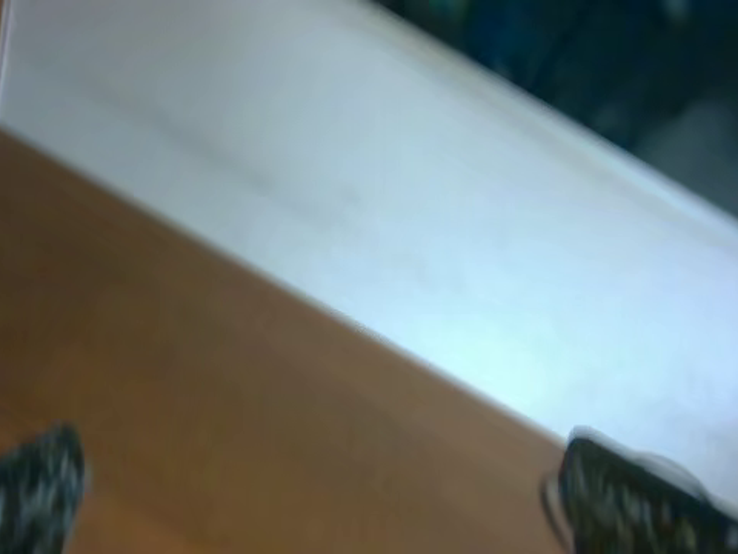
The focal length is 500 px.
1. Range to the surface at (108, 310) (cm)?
48 centimeters
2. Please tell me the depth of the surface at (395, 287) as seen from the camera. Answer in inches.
28 inches
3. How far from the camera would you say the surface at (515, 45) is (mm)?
591 millimeters
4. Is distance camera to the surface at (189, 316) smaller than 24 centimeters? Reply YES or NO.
NO
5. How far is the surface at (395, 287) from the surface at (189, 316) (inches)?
12 inches
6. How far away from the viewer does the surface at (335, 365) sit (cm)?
60 centimeters
